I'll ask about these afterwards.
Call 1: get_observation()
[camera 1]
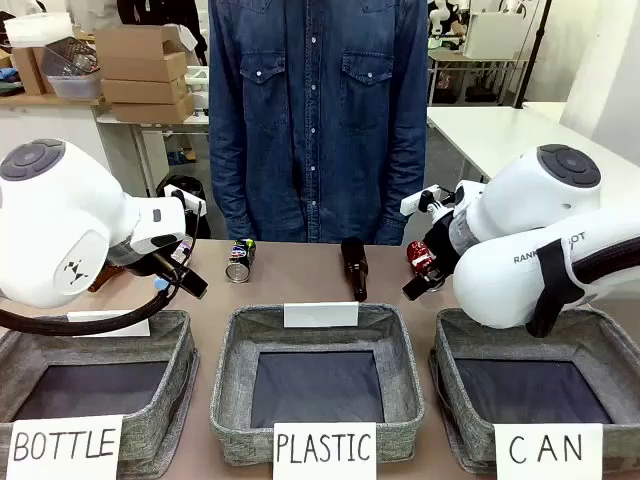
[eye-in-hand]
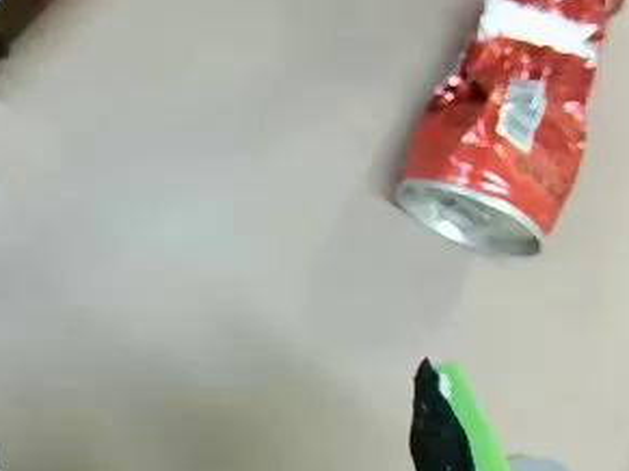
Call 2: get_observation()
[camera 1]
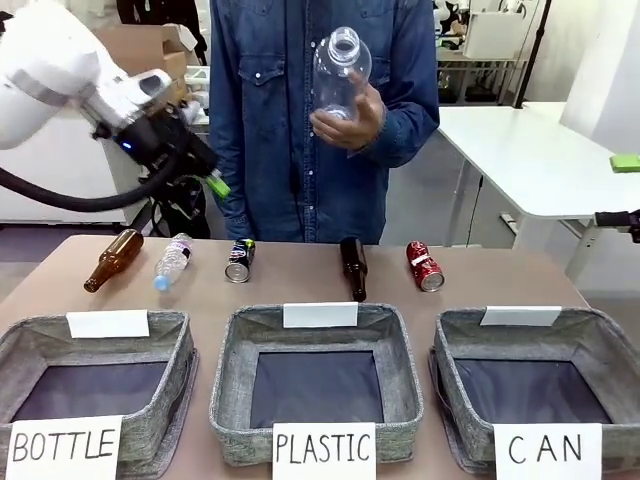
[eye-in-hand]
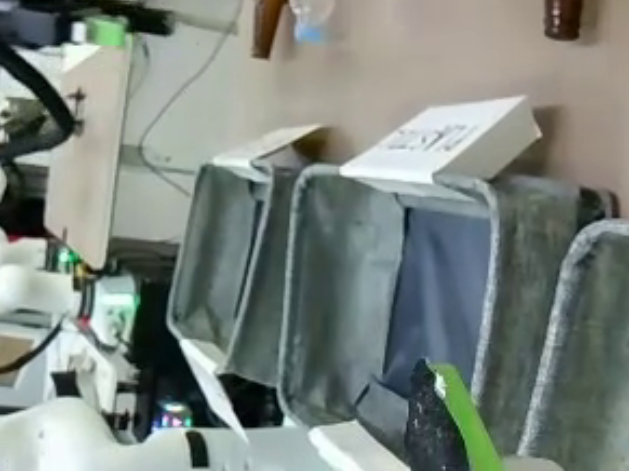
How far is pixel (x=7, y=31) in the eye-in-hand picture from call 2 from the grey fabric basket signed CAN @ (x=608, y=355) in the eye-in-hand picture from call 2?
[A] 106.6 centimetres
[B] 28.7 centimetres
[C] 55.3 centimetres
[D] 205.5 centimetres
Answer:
[C]
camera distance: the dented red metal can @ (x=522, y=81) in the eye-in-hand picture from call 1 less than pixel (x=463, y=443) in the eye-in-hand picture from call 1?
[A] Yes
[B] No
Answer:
[B]
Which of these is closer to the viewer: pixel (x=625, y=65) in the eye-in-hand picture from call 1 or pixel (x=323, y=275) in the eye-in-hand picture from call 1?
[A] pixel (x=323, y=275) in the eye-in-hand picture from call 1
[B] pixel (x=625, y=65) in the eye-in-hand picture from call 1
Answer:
[A]
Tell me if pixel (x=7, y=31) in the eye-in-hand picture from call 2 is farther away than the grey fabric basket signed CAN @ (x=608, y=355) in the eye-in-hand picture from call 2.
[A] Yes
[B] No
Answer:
[A]
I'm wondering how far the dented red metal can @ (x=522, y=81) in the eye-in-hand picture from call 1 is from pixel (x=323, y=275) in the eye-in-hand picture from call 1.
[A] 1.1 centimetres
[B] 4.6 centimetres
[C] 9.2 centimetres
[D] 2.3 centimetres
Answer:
[C]
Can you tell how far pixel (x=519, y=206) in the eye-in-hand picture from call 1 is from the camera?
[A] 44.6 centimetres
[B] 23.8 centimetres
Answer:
[B]
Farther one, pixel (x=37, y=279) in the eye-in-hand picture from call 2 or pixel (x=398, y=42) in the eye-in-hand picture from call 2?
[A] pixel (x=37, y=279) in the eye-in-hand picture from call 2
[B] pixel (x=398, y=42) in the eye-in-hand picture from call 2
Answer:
[A]
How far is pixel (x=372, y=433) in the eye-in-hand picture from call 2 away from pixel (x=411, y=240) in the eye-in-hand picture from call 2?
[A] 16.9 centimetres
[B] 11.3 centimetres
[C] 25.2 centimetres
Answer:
[A]
